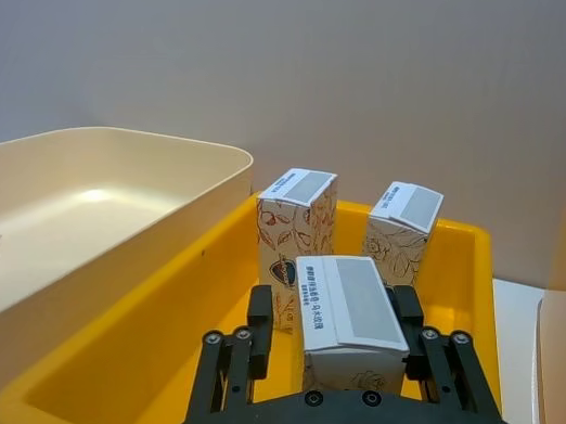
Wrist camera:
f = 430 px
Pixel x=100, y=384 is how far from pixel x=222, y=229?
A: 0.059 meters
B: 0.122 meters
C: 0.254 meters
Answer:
B
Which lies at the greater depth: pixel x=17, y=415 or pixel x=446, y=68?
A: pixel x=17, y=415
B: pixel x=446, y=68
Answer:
B
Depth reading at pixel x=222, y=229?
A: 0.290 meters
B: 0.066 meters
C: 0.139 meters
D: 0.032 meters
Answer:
A
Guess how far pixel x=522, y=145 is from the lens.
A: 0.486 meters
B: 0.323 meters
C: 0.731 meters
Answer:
B
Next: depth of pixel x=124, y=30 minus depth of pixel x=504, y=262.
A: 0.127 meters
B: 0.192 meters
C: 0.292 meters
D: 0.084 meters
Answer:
D
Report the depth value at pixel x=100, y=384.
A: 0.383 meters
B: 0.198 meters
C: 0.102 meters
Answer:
B
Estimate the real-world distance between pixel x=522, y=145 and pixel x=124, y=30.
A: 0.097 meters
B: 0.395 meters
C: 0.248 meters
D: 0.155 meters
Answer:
B
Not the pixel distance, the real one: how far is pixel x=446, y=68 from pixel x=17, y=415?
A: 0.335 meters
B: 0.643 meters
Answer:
A
